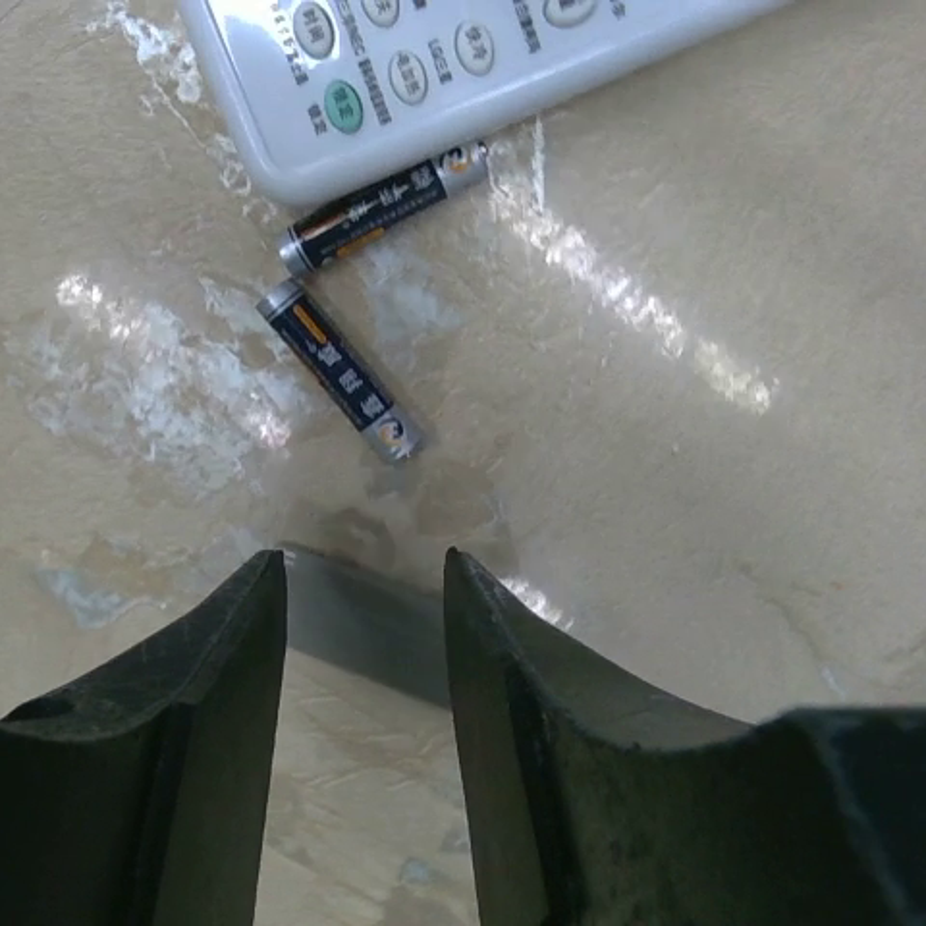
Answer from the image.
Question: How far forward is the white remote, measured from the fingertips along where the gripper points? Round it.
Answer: 5 cm

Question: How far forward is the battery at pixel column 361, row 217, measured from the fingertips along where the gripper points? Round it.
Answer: 5 cm

